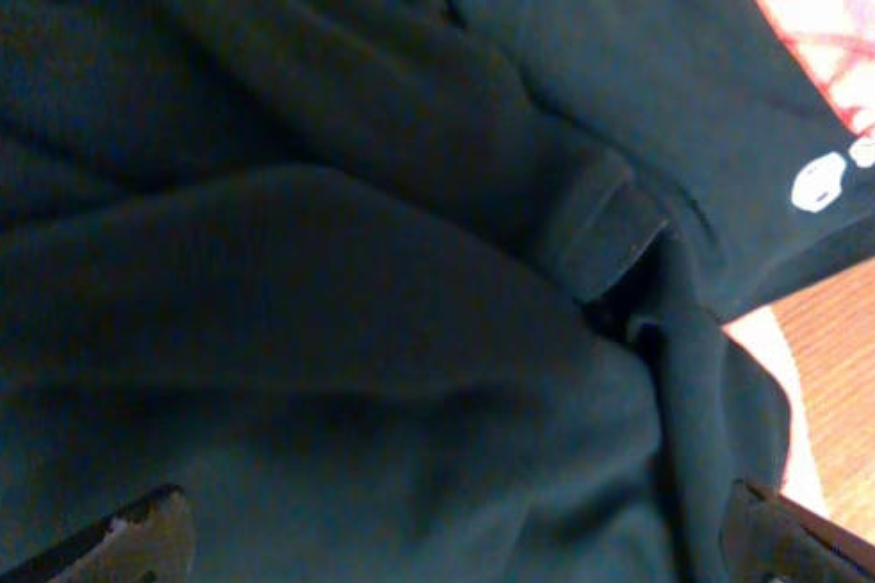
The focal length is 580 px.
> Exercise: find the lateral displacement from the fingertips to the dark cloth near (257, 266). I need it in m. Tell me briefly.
About 0.050 meters left.
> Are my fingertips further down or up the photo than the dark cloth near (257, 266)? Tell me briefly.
The fingertips are further down in the photo.
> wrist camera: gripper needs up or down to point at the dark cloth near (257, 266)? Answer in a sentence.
Shift up.
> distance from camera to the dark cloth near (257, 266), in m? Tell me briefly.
Estimated at 0.148 meters.
